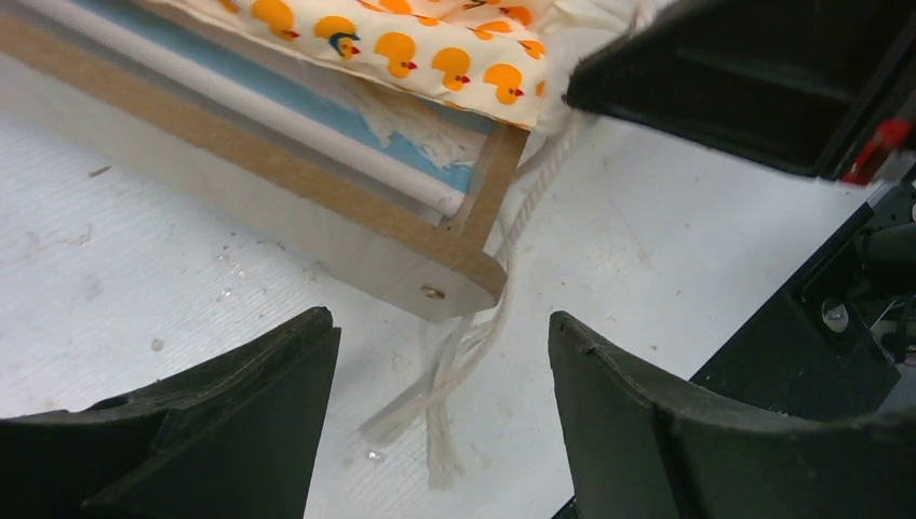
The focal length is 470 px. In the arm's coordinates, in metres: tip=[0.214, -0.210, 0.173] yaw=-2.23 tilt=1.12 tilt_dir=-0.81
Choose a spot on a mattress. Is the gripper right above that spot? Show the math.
Mattress: pixel (224, 67)
Where the gripper would land: (377, 341)
Error right in the picture ≈ -0.084 m
Error up in the picture ≈ 0.110 m
Picture right, in the arm's axes = (cos(yaw), sin(yaw)) = (cos(-2.23), sin(-2.23)) = (-0.612, -0.790)
Picture up, in the arm's axes = (-sin(yaw), cos(yaw)) = (0.790, -0.612)
Move = error right * picture right + error up * picture up = -0.084 * (-0.612, -0.790) + 0.110 * (0.790, -0.612) = (0.138, -0.001) m
Target = tip + move = (0.214, -0.210) + (0.138, -0.001) = (0.352, -0.211) m
Length of the move = sqrt(0.138^2 + (-0.001)^2) = 0.138 m
Lined up (within 0.02 m)? 0.138 >= 0.02, so no
